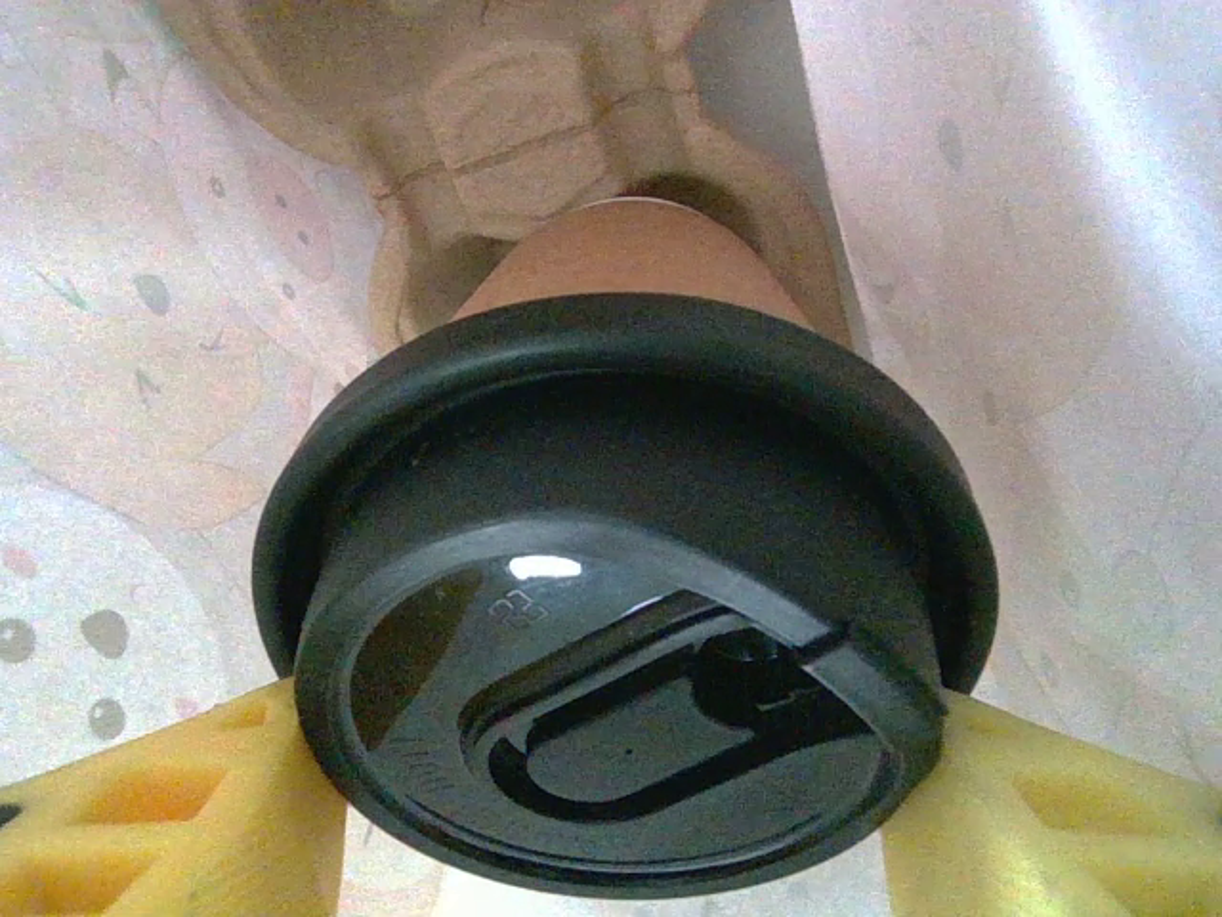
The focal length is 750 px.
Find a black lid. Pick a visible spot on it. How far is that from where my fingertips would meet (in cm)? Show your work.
Where the fingertips would meet: at (618, 727), depth ≈ 9.4 cm
Black lid: at (625, 581), depth ≈ 7.2 cm
Ahead = object depth - fingertip depth = 7.2 - 9.4 = -2.2 cm
Right of the fingertips ≈ 0.0 cm
Down from the fingertips ≈ -2.2 cm
Distance = √(ahead² + right² + down²) = √((-2.2)² + 0.0² + (-2.2)²) = 3.1 cm
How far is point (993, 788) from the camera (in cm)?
6.8
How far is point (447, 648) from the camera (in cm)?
7.8
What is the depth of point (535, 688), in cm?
7.9
